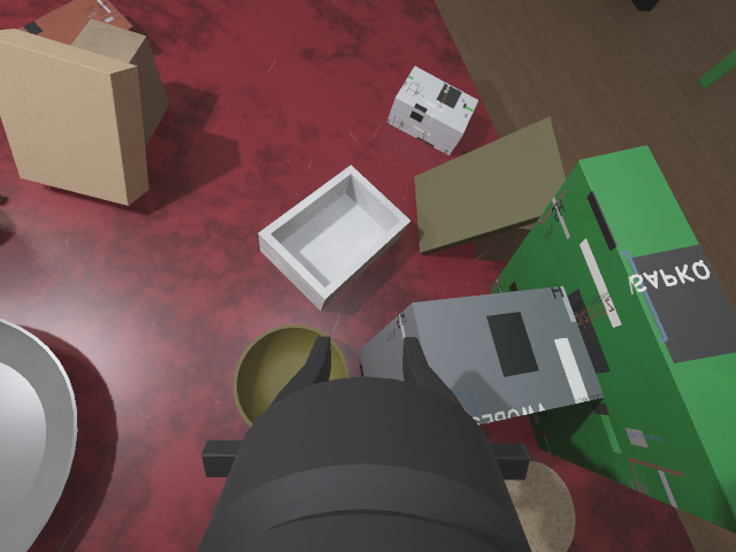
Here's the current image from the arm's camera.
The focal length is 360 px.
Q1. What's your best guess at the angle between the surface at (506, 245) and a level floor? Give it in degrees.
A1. 90

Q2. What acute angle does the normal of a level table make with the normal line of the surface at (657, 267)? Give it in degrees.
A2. 20

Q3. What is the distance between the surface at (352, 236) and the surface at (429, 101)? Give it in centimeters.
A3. 20.7

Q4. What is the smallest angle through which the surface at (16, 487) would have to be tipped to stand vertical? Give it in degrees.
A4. 90

